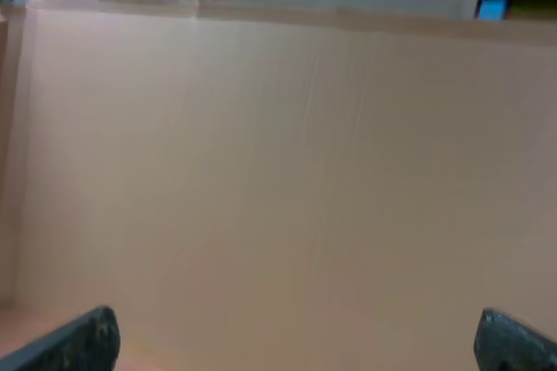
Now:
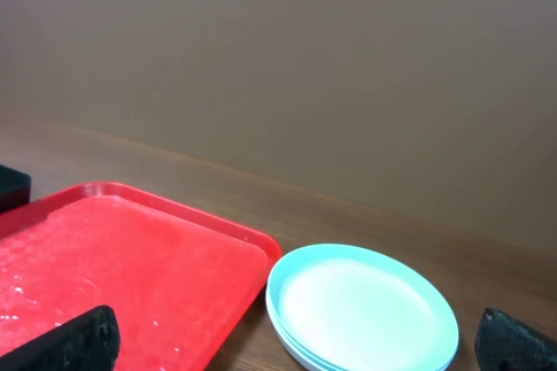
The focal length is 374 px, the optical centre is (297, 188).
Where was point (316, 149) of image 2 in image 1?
out of view
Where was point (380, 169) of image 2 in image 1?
out of view
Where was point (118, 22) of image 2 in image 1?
[167, 273]
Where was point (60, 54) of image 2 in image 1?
[115, 289]
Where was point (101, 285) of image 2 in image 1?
out of view
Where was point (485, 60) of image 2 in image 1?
[469, 347]
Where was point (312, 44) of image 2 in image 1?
[323, 314]
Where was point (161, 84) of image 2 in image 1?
[194, 325]
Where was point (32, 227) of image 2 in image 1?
out of view
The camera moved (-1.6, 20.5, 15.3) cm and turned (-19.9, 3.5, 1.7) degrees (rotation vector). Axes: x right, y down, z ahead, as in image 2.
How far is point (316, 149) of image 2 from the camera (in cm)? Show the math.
Match in image 1: out of view, so can't triangulate
Depth by eye ≈ 63.2 cm
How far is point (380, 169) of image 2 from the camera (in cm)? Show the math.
Match in image 1: out of view, so can't triangulate
Depth by eye ≈ 61.2 cm
